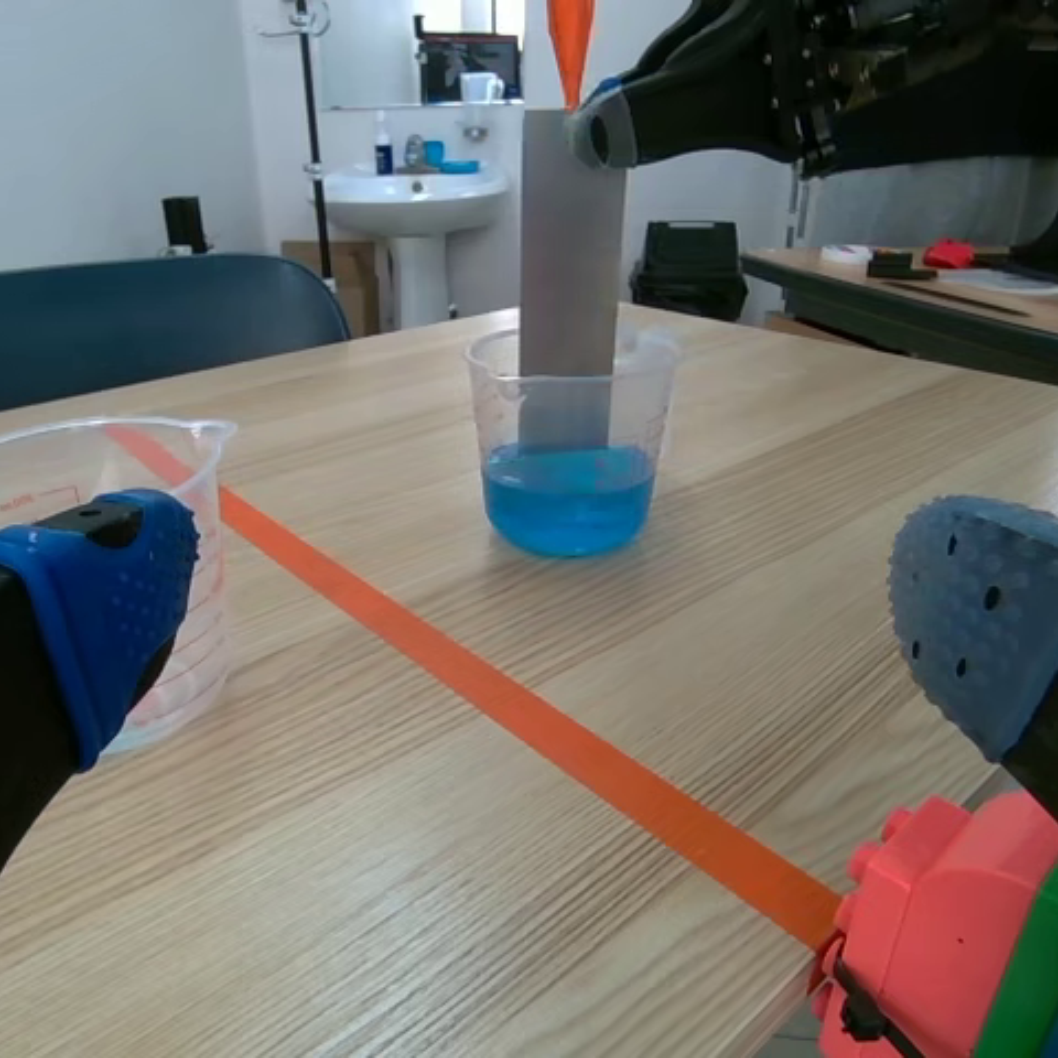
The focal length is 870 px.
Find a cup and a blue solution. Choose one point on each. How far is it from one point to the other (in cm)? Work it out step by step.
Cup: at (569, 446), depth ≈ 35.5 cm
Blue solution: at (565, 505), depth ≈ 37.0 cm
Difference in the image plane ≈ 2.4 cm
Depth difference = 37.0 - 35.5 = 1.5 cm
Total distance = √(difference in the image plane² + depth difference²) = √(2.4² + 1.5²) = 2.8 cm
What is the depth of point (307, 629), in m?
0.342
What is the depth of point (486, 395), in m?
0.364
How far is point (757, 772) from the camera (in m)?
0.263
